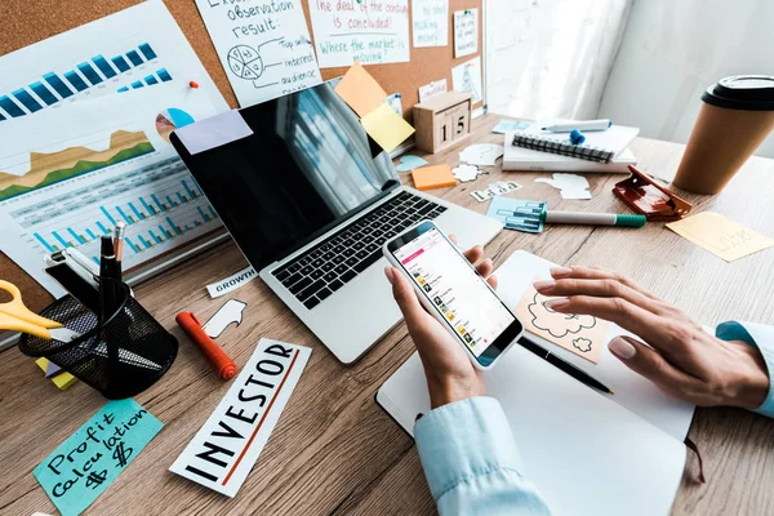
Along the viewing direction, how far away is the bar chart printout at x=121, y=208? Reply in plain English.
The bar chart printout at x=121, y=208 sits about 40.3 cm away.
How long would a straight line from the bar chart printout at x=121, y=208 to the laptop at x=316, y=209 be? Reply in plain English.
Straight line: 19.9 cm.
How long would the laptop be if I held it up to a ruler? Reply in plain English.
29.6 cm.
